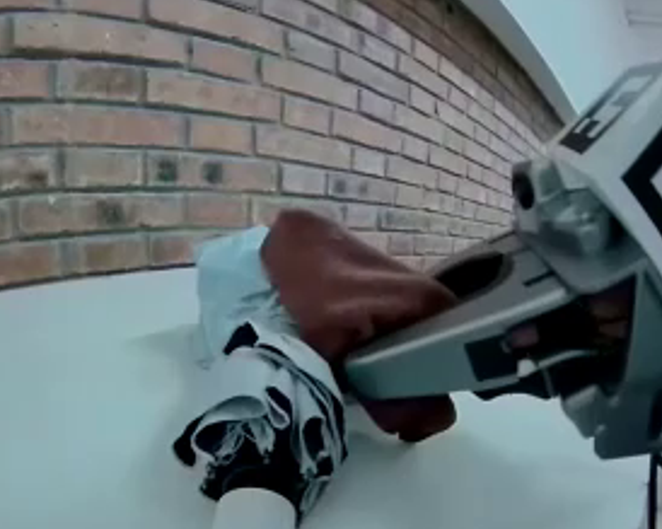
What's the distance to the point at (x=105, y=327) from the camera position? Use cm. Digits only.
30.8

What's the distance to the point at (x=310, y=80) from the camera position? Use cm. Digits only.
68.0

What's the distance to the point at (x=269, y=310) from the camera position? Use cm. Digits only.
20.8

What's the distance to the point at (x=443, y=119) from the camera position? Use cm. Digits only.
103.7

What's the distance to the point at (x=460, y=407) from the camera position? Use cm. Digits only.
27.9

What's the distance to the point at (x=27, y=356) from the camera position? Use cm. Digits only.
23.0

distance camera the point at (x=254, y=414)
Use cm. Digits only.
13.3

